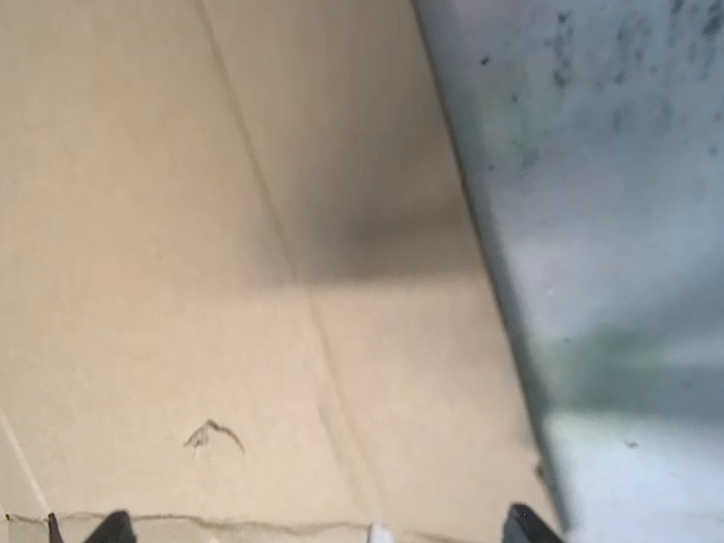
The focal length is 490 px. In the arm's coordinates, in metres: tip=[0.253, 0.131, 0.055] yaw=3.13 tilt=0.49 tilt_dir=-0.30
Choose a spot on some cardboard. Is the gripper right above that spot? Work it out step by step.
Cardboard: at (43, 170)
Going straight down, the gripper lands at: (382, 405)
Error right in the image ≈ -0.116 m
Error up in the image ≈ 0.052 m
Image right, in the arm's axes = (cos(yaw), sin(yaw)) = (cos(3.13), sin(3.13)) = (-1.000, 0.012)
Image up, in the arm's axes = (-sin(yaw), cos(yaw)) = (-0.012, -1.000)
Move = error right * image right + error up * image up = -0.116 * (-1.000, 0.012) + 0.052 * (-0.012, -1.000) = (0.115, -0.053) m
New position = tip + move = (0.253, 0.131) + (0.115, -0.053) = (0.368, 0.078) m
Length of the move = sqrt(0.115^2 + (-0.053)^2) = 0.127 m
Lined up (within 0.02 m)? 0.127 >= 0.02, so no
